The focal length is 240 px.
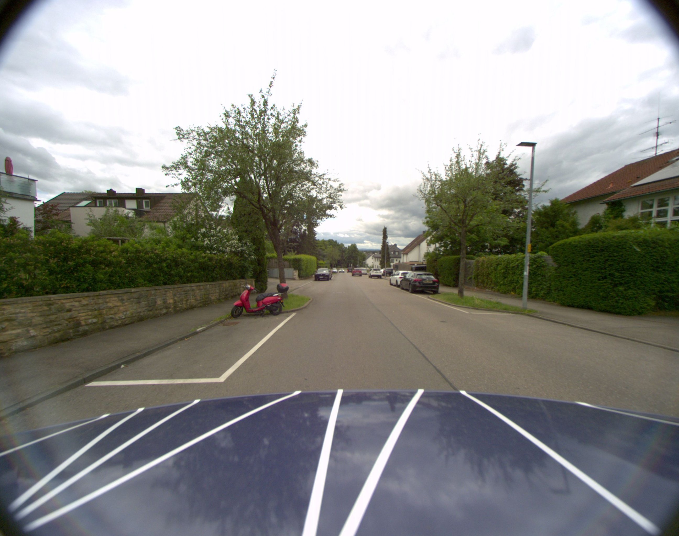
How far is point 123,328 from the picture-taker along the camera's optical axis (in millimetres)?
6111

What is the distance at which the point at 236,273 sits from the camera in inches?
517

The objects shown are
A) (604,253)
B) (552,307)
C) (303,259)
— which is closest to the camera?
(604,253)

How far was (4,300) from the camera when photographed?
4135 millimetres

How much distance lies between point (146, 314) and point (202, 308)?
9.04 ft

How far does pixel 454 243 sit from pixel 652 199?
37.1ft

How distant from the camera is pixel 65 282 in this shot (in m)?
5.18

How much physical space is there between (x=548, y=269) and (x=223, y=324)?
13766mm

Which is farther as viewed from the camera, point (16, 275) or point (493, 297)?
point (493, 297)

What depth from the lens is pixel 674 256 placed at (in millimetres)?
6944

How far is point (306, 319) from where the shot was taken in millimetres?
8264

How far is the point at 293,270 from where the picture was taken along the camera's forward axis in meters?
29.6

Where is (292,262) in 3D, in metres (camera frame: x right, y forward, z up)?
(-6.04, 29.96, 1.01)

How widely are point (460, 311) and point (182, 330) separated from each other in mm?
9850

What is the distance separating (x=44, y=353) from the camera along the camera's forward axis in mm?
4503

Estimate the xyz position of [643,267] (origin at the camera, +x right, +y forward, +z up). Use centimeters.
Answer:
(900, 709, 10)

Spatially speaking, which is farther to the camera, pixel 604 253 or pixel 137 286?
pixel 604 253

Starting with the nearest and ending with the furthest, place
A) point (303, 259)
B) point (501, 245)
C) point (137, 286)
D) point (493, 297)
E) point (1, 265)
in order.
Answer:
1. point (1, 265)
2. point (137, 286)
3. point (493, 297)
4. point (501, 245)
5. point (303, 259)

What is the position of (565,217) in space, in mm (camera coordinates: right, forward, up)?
(17310, 18355, 4064)

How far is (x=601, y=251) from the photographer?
787 centimetres

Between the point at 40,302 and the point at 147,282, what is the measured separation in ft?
8.38

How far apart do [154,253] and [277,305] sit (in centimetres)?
414
